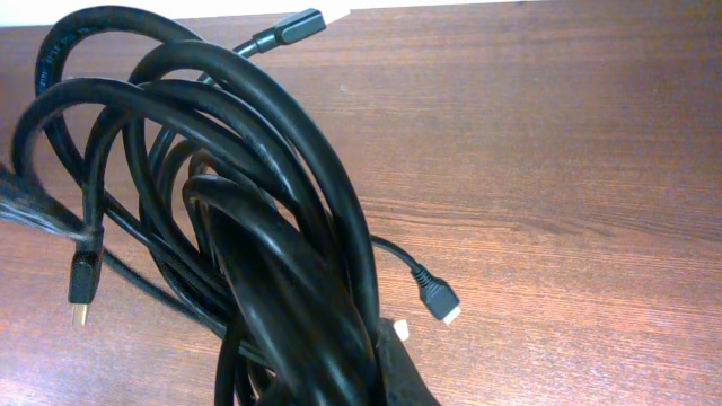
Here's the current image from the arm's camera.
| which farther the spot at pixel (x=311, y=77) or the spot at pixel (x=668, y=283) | The spot at pixel (x=311, y=77) |
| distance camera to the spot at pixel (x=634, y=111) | 46.9 cm |
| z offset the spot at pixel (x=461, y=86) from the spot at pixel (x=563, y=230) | 12.4 cm |
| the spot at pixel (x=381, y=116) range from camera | 52.3 cm |
